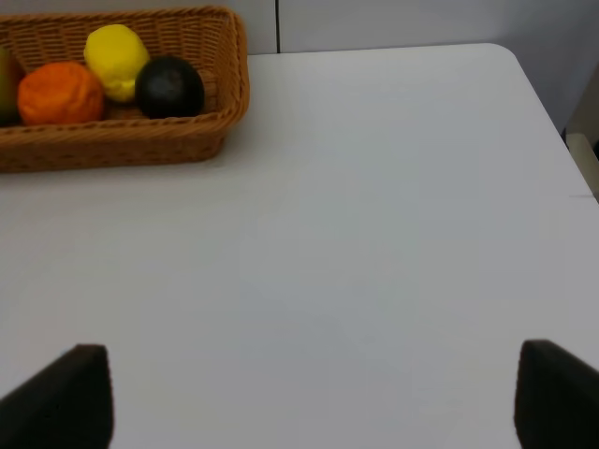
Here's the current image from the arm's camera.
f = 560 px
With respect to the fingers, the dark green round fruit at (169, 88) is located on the left.
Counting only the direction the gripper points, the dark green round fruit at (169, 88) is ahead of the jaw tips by 0.422 m.
